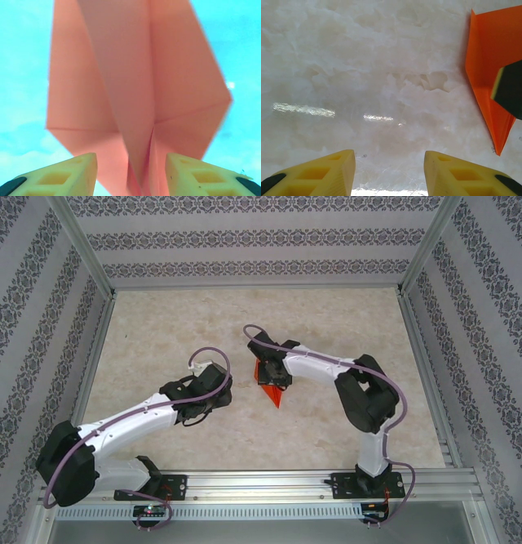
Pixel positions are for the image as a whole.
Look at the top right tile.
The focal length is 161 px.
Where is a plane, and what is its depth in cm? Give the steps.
Location: (487, 61)
Edge pixels: (493, 11), (493, 144)
Size in pixels = 144 - 11 = 133 px
Real size: about 18.1 cm
Depth = focal length * real size / size in pixels = 161 * 18.1 / 133 = 21.9 cm
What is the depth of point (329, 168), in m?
0.070
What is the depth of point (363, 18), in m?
0.192
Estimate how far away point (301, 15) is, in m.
0.176
